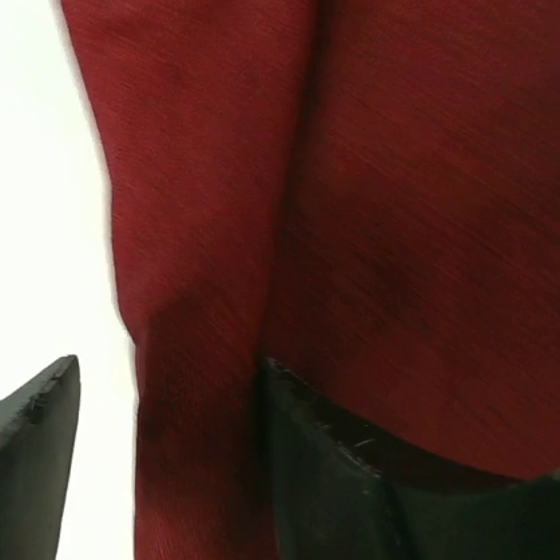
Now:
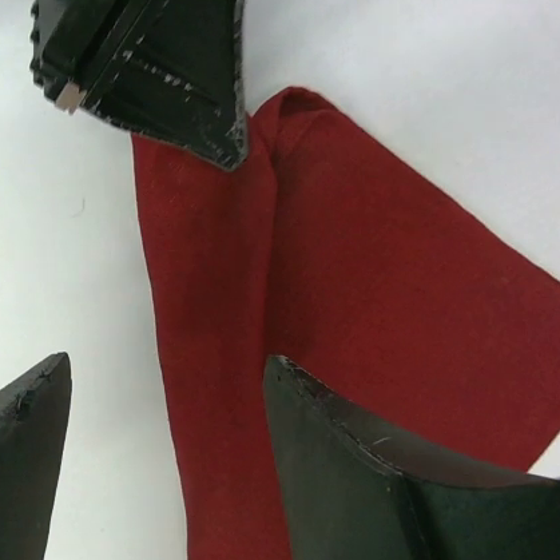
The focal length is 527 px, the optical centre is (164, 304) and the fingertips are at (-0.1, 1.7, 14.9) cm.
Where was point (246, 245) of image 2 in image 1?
[252, 105]
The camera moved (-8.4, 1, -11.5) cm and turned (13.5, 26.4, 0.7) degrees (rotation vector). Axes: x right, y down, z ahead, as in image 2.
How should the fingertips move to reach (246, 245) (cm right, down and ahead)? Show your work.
In image 1: (252, 105)
Lens distortion: small
Without the rotation = (252, 105) rotated by (-13.5, -26.4, -0.7) degrees = (3, 236)
Shift in x = 3 − 246 = -243 px
Pixels from centre = 3 − 164 = -161 px
Depth = (focal length × move right − pixels from centre × move ahead) ÷ shift = (527 × (-8.4) − (-161) × (-11.5)) ÷ (-243) = (-4426.8 − 1851.5) ÷ (-243) = -6278.3 ÷ (-243) = 25.8 cm
Right of the camera = (x − centre x) × depth ÷ focal length = (246 − 164) × 25.8 ÷ 527 = 4.0 cm
Down from the camera = (y − centre y) × depth ÷ focal length = (245 − 304) × 25.8 ÷ 527 = -2.9 cm
Offset = (right, down, depth) − fingertips = (4.0, -2.9, 25.8) − (-0.1, 1.7, 14.9) = (4.1, -4.6, 10.9) cm
Would the fingertips close on that exact spot? no
